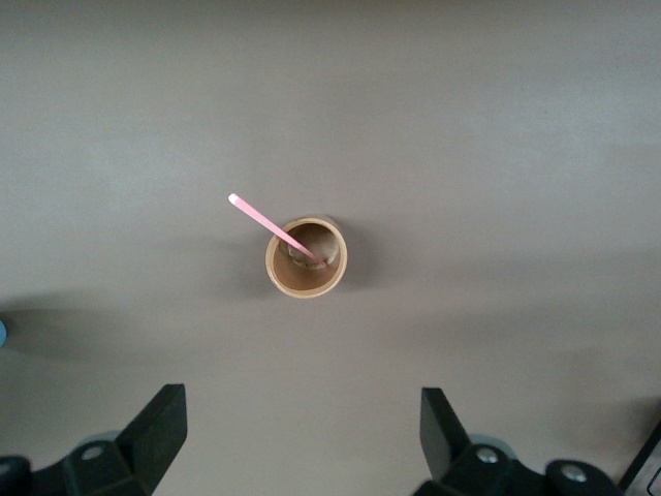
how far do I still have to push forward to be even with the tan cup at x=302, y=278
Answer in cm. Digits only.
30.1
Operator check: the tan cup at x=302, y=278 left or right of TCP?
left
